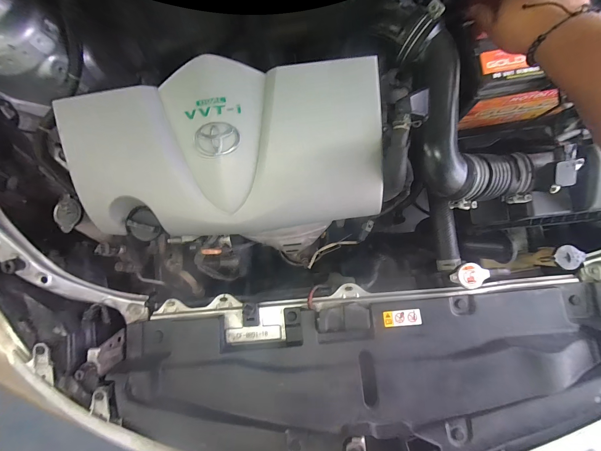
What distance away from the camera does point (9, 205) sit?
0.550 metres

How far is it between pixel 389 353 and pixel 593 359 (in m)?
0.308

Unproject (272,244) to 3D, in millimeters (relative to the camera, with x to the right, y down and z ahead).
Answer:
(-68, 44, 621)

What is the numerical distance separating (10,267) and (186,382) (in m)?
0.352

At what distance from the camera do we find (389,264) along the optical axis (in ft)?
1.820

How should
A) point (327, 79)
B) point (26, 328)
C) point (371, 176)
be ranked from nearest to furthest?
point (327, 79) < point (371, 176) < point (26, 328)

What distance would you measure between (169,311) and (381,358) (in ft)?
1.352

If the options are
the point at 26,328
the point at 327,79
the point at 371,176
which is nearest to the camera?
the point at 327,79

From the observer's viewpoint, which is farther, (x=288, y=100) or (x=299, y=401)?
(x=299, y=401)

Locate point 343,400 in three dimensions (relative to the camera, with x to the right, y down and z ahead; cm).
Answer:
(7.4, 29.8, 44.5)

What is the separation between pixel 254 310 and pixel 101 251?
324mm

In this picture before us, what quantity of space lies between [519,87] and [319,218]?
0.366m

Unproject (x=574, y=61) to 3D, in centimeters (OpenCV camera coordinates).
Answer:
(27.8, -16.6, 26.5)

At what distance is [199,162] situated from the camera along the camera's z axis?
1.286 ft

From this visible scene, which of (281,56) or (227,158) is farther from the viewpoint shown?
(281,56)

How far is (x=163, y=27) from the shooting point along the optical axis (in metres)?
0.631

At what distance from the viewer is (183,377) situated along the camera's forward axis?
470mm

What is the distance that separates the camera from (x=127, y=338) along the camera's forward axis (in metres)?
0.506

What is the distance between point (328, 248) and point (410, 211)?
40.5 centimetres

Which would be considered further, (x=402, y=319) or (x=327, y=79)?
(x=402, y=319)

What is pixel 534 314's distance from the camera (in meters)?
0.449

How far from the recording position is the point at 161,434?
0.440 meters

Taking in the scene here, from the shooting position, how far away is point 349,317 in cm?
45.7
